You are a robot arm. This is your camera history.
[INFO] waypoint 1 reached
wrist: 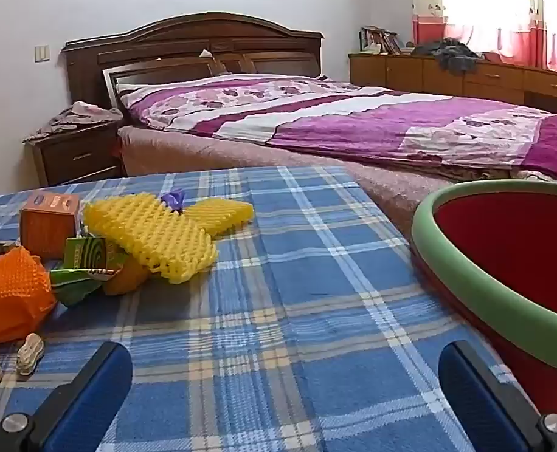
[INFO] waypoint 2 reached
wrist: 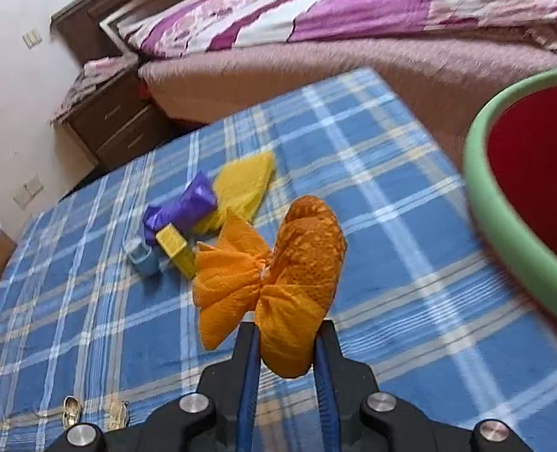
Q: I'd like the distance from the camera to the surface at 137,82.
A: 1.629 m.
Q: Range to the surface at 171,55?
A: 1.496 m.
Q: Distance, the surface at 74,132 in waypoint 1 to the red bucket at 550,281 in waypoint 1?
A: 1.829 m.
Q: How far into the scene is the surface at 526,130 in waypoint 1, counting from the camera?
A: 0.991 m.
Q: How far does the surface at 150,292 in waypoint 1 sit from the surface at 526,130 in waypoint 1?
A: 1.220 m.
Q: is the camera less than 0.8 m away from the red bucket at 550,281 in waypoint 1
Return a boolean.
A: True
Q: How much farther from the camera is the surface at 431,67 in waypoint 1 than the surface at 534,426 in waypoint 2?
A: 2.705 m.
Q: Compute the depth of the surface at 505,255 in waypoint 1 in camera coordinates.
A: 0.348 m.
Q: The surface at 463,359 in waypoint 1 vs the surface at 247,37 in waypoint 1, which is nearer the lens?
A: The surface at 463,359 in waypoint 1.
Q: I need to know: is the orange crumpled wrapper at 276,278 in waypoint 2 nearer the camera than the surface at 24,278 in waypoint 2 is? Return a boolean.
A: True
